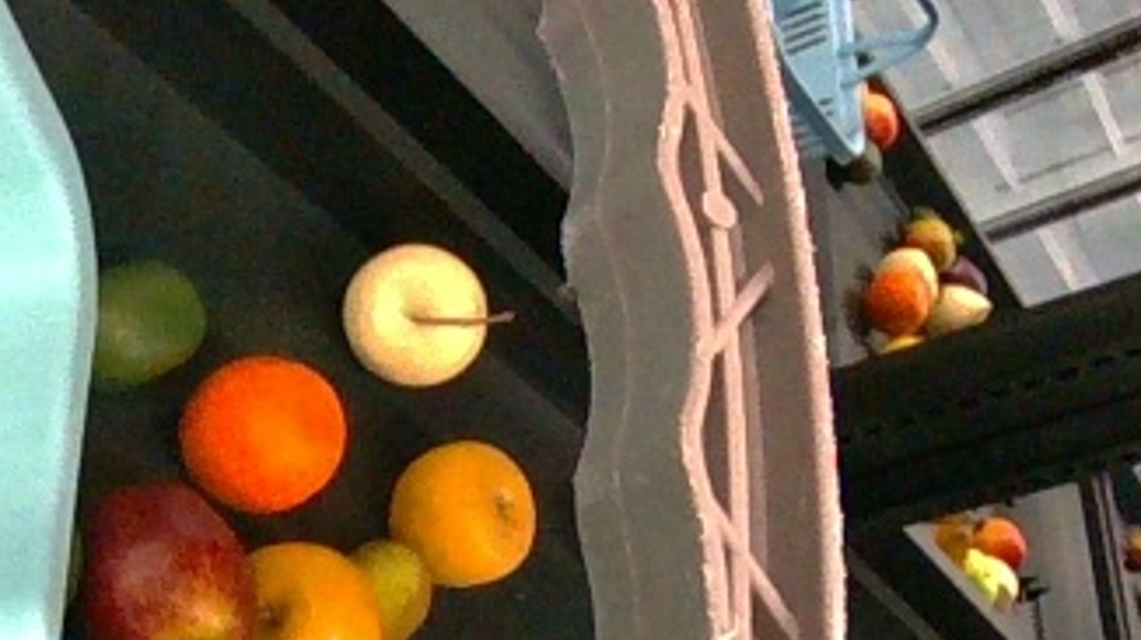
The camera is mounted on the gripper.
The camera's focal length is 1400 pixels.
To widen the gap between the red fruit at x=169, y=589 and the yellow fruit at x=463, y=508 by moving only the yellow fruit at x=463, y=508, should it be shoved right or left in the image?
right
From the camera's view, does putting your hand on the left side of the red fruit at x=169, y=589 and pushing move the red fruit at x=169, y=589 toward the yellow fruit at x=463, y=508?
yes
